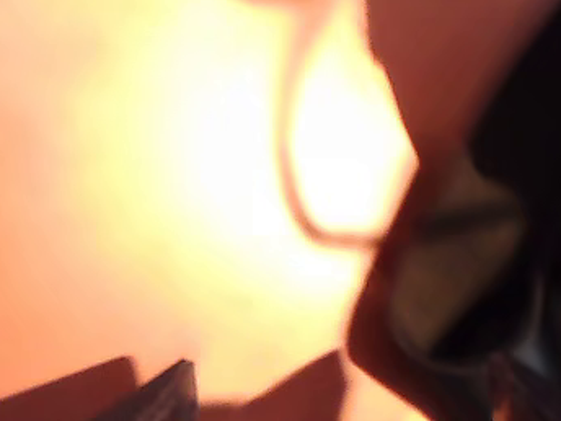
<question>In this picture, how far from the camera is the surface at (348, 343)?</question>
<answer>Approx. 0.170 meters</answer>
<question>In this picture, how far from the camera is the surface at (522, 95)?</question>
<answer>Approx. 0.184 meters</answer>
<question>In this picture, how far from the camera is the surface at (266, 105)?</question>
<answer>Approx. 0.168 meters</answer>
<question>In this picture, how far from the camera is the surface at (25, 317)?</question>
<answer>Approx. 0.153 meters</answer>
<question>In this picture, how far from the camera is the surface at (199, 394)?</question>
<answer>Approx. 0.161 meters</answer>
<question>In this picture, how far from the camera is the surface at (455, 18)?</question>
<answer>Approx. 0.181 meters</answer>
